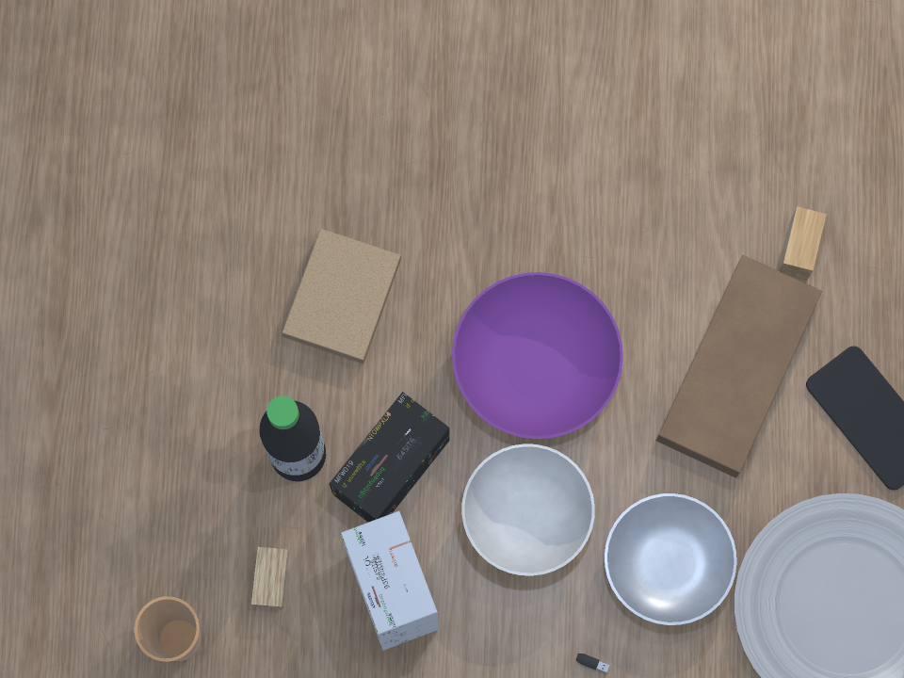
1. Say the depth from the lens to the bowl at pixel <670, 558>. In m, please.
~2.35 metres
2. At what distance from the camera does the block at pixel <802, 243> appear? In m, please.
~2.39 metres
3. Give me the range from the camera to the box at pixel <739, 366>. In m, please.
~2.36 metres
